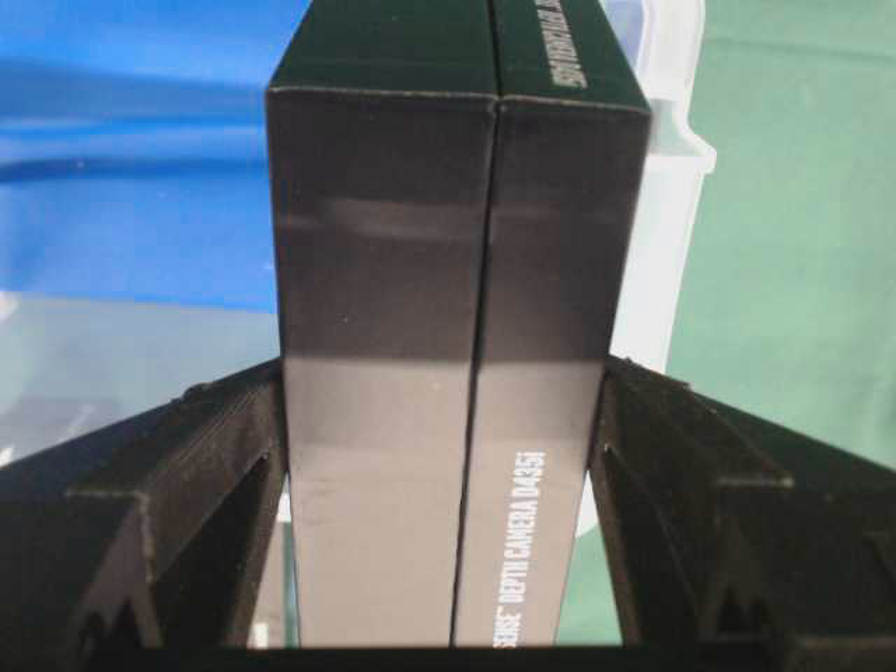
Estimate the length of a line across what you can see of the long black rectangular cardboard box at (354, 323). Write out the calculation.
Real size ~ 2.6 cm
Edges: (280, 323), (473, 323)
Size in the image = 473 - 280 = 193 px
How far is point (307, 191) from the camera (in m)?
0.109
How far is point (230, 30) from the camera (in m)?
0.375
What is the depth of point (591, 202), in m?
0.111
